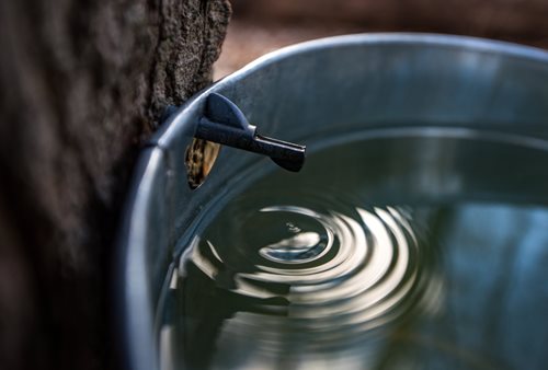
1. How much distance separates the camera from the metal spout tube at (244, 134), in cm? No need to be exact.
51 cm
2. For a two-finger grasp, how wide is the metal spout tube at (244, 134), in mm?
13 mm
